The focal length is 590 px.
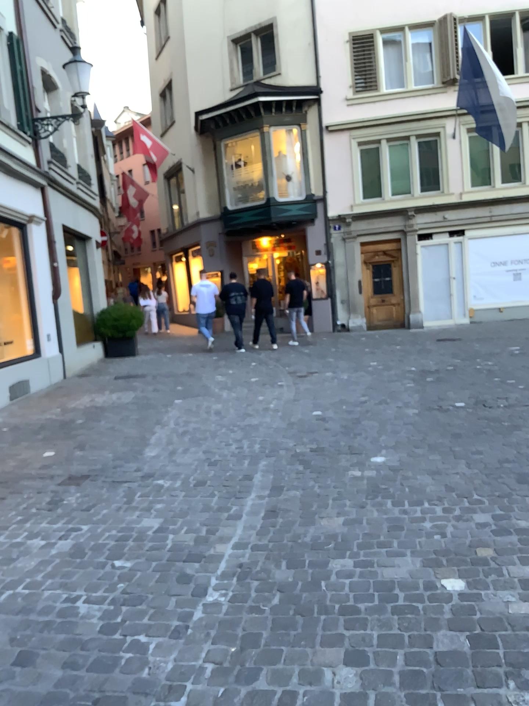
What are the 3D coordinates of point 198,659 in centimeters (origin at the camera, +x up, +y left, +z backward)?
(-111, 23, -209)

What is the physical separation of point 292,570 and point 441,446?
194 centimetres

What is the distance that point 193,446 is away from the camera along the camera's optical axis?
193 inches

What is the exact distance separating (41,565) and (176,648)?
107 cm

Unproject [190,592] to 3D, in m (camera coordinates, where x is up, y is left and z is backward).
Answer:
(-1.06, 0.31, -2.55)

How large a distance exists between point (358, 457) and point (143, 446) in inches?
72.6

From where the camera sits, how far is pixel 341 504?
132 inches

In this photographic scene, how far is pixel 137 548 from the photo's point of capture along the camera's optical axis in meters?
3.02

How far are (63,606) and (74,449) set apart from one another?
2.59m

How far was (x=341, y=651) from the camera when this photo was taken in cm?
204

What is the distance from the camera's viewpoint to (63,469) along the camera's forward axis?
445 centimetres

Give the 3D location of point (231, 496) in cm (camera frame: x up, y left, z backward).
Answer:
(-94, 20, -368)

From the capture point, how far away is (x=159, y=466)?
4406mm

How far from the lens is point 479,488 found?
335cm

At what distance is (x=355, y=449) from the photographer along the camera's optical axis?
4.41 meters

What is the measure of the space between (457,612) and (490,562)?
0.42 metres

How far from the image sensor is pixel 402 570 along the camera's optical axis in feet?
8.31
